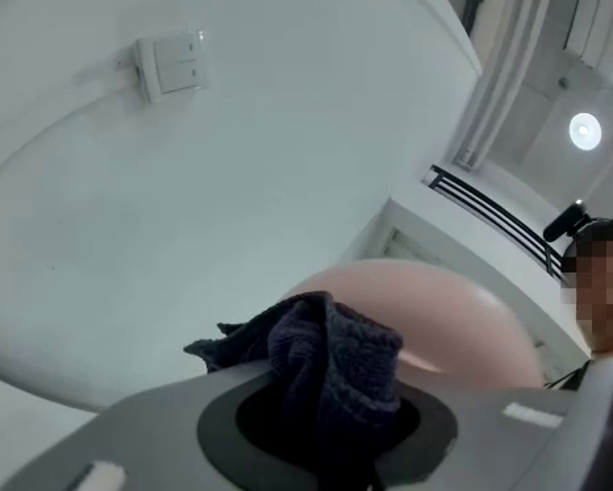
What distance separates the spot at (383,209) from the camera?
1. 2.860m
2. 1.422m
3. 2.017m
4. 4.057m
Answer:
2
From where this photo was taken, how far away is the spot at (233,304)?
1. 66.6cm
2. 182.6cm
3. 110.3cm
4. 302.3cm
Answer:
1
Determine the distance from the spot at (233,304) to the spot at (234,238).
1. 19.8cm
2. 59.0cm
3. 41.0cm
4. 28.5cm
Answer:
4
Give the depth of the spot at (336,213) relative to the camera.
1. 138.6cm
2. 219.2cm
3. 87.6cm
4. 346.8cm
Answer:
3
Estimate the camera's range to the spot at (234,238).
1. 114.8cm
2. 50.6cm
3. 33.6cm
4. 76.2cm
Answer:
2
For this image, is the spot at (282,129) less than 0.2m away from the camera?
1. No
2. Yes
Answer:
1
